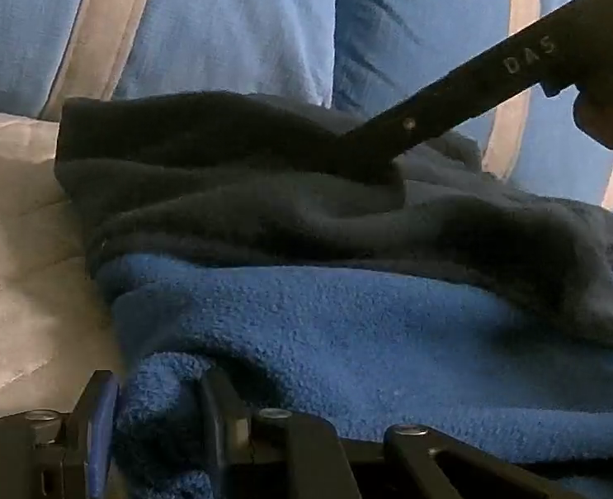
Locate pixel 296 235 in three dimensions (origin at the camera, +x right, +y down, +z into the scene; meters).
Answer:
(-0.003, -0.005, 0.216)

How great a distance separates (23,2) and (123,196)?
181 millimetres

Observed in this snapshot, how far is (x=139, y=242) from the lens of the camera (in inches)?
7.93

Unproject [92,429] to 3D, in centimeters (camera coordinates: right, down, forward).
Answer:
(-3.7, 3.2, 10.1)

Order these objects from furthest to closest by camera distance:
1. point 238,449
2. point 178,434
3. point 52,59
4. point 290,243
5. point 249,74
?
point 249,74 → point 52,59 → point 290,243 → point 178,434 → point 238,449

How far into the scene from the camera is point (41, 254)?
0.24 metres

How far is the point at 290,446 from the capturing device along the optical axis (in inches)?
3.65

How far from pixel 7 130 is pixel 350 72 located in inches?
10.84

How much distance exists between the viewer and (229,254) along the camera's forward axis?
20.5 centimetres

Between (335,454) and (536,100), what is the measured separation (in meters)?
0.55

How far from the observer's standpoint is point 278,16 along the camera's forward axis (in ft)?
1.35

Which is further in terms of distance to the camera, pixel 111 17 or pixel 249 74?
pixel 249 74

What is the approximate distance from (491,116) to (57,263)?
428 millimetres

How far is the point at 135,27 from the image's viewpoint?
361mm

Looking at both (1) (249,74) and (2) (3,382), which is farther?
(1) (249,74)

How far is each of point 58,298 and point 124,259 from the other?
43mm

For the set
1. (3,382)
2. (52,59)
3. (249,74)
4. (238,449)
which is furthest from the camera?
(249,74)

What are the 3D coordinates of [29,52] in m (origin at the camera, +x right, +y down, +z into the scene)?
(-0.164, -0.121, 0.332)

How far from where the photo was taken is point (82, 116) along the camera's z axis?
264 millimetres

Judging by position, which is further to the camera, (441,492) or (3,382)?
(3,382)

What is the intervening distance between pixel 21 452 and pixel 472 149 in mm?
464

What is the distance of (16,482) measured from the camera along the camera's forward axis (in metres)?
0.07

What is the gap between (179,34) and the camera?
378 mm
